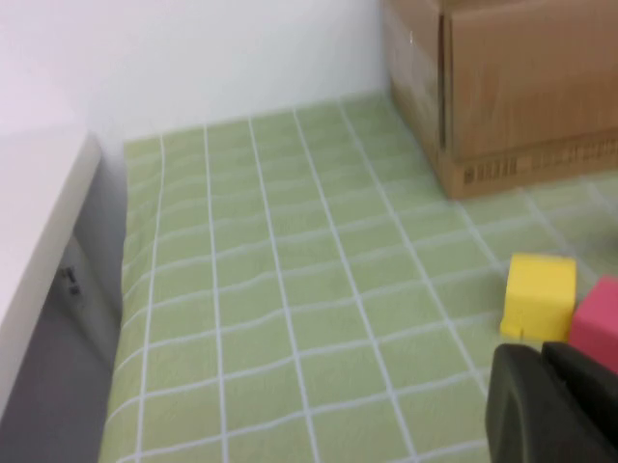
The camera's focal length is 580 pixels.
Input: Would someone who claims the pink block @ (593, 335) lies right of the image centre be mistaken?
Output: no
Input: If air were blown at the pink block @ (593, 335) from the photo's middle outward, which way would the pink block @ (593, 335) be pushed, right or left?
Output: right
